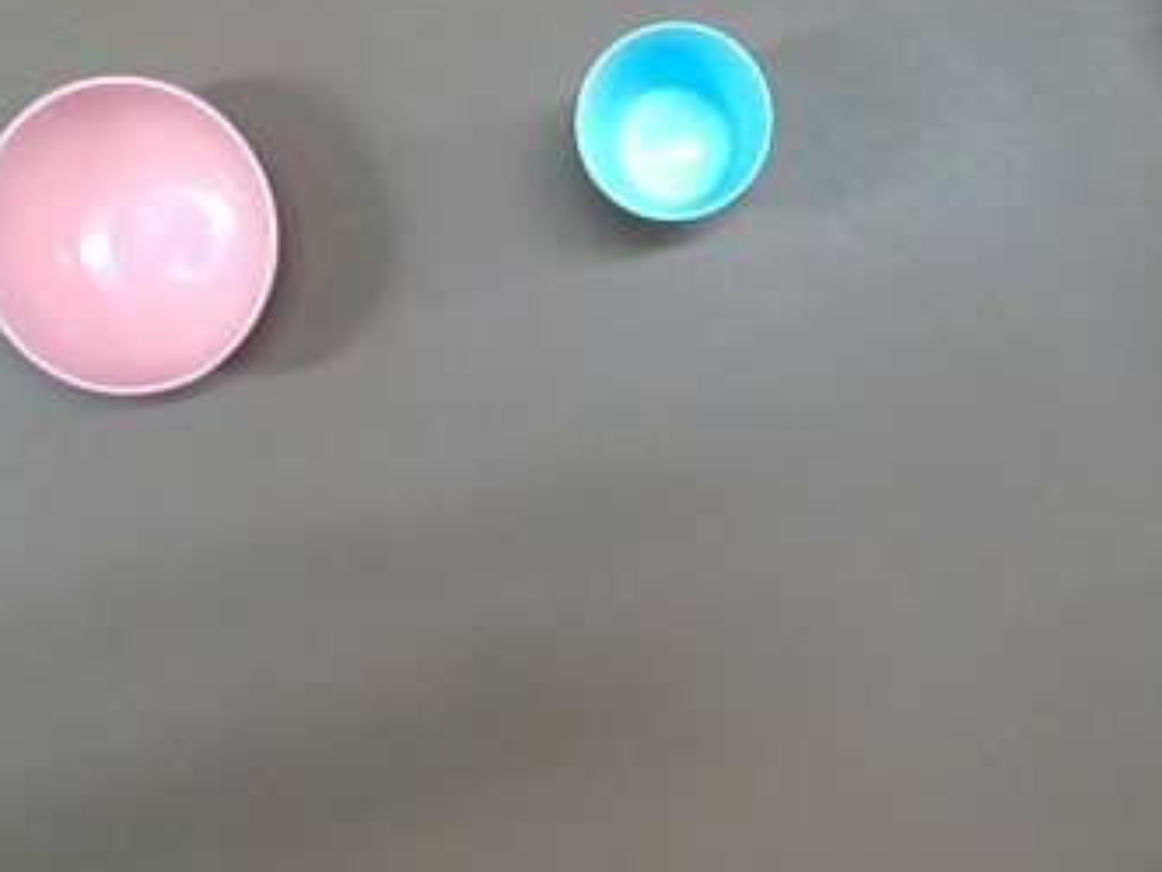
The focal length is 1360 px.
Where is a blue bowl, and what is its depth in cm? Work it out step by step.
Location: (673, 106)
Opposite edges: (575, 120), (771, 120)
Apparent span = 771 - 575 = 196 px
Physical span: about 8.0 cm
Distance = focal length * physical span / apparent span = 1360 * 8.0 / 196 = 55.5 cm
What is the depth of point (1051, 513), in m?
0.606
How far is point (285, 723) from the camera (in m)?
0.640
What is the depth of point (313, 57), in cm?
61.0
